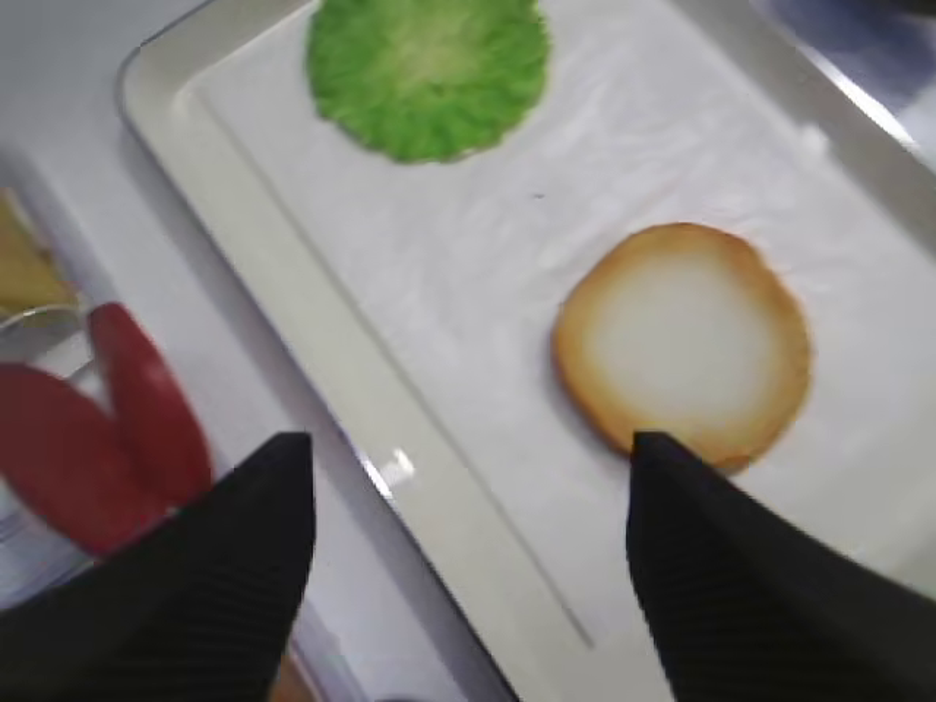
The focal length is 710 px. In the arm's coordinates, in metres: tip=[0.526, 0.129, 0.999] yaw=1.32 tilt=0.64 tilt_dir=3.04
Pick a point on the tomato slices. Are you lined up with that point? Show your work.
Tomato slices: at (103, 445)
Spot straight below the gripper: (517, 496)
Offset right in the picture ≈ -0.156 m
Offset up in the picture ≈ 0.020 m
Picture right, in the arm's axes = (cos(yaw), sin(yaw)) = (cos(1.32), sin(1.32)) = (0.248, 0.969)
Picture up, in the arm's axes = (-sin(yaw), cos(yaw)) = (-0.969, 0.248)
Move = offset right × picture right + offset up × picture up = -0.156 × (0.248, 0.969) + 0.020 × (-0.969, 0.248) = (-0.058, -0.146) m
Target = tip + move = (0.526, 0.129) + (-0.058, -0.146) = (0.468, -0.017) m
Distance to move = √((-0.058)² + (-0.146)²) = 0.157 m
Lined up (within 0.02 m)? 0.157 ≥ 0.02, so no
